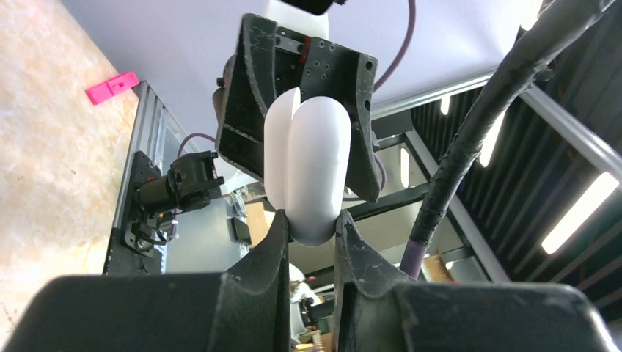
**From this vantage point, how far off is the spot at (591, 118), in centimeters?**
~211.1 cm

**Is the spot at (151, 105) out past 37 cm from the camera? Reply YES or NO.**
YES

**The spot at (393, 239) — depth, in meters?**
~4.766 m

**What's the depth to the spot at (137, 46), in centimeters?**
~64.7 cm

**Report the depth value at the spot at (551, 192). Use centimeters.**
~261.8 cm

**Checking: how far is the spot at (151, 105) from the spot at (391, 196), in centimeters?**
~431.8 cm

